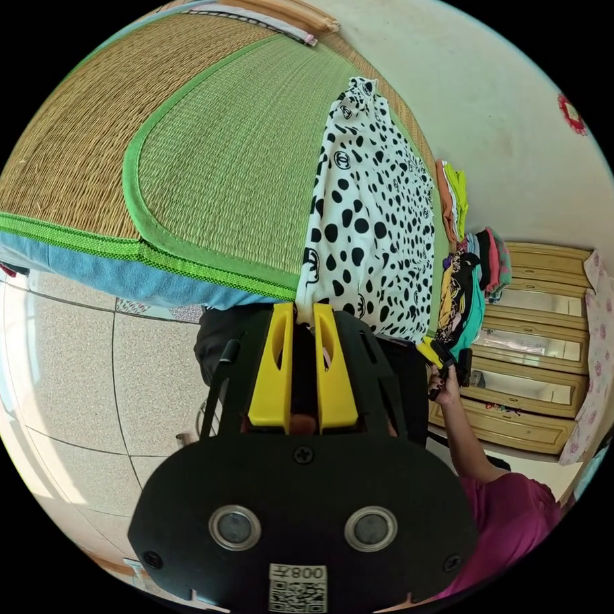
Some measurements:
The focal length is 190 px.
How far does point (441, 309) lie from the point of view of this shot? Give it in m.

Point (441, 309) sits about 0.666 m away.

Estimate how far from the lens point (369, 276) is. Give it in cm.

Approximately 25.9 cm.

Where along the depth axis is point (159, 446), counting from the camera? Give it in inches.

18.1 in, roughly.

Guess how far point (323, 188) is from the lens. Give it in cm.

About 19.2 cm from the camera.

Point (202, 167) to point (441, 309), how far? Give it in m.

It's about 0.854 m.

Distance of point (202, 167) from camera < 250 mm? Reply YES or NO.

YES.

